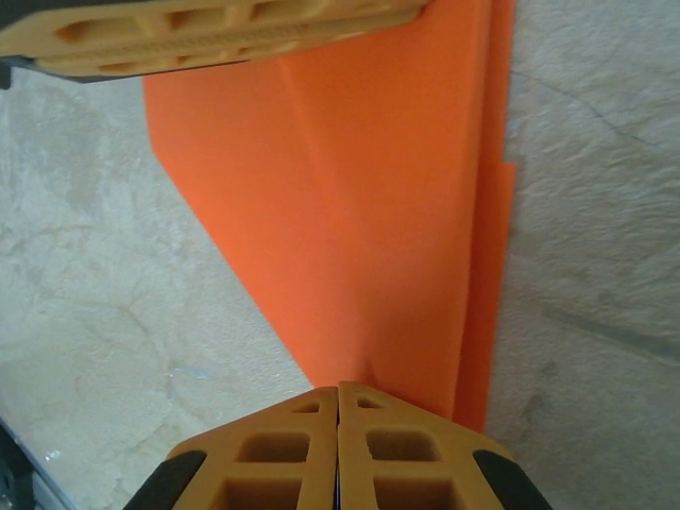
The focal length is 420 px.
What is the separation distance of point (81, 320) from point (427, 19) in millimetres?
176

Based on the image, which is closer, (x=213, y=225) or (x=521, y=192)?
(x=521, y=192)

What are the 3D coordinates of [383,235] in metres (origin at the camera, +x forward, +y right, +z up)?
(0.086, 0.009, 0.004)

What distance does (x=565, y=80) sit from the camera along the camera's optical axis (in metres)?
0.064

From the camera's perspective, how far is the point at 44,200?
0.171m

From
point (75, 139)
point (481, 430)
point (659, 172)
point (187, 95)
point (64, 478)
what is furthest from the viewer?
point (64, 478)

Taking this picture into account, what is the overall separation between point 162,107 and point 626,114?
0.359ft

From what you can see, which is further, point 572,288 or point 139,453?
point 139,453

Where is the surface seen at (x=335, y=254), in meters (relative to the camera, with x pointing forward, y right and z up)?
(0.095, -0.001, 0.000)

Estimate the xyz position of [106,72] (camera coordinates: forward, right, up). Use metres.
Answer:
(0.067, -0.037, 0.029)

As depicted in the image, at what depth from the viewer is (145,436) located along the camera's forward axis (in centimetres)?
16.7

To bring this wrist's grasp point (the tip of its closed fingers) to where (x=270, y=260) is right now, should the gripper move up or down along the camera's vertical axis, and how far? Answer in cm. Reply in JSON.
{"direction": "up", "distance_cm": 3.2}

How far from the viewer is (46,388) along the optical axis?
21.6 cm

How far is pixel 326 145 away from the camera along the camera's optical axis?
0.288 feet

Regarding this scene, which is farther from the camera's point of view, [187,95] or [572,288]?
[187,95]

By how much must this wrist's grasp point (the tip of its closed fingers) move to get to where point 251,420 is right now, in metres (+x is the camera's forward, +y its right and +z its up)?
(-0.020, -0.016, 0.004)

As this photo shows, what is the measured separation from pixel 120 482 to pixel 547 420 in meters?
0.193

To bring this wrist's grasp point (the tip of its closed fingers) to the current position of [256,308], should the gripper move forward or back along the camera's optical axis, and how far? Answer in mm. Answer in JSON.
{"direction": "forward", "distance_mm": 20}

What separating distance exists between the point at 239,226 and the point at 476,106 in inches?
2.61

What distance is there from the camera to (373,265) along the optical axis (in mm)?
89

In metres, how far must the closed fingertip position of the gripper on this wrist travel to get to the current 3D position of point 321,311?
0.021

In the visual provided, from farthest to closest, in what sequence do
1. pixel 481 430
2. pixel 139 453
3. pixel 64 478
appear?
pixel 64 478
pixel 139 453
pixel 481 430

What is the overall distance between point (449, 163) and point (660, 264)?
36 millimetres

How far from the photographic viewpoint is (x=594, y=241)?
67 mm

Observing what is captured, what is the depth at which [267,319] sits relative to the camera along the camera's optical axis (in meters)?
0.112

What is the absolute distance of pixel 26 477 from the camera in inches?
10.22

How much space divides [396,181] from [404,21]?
0.090ft
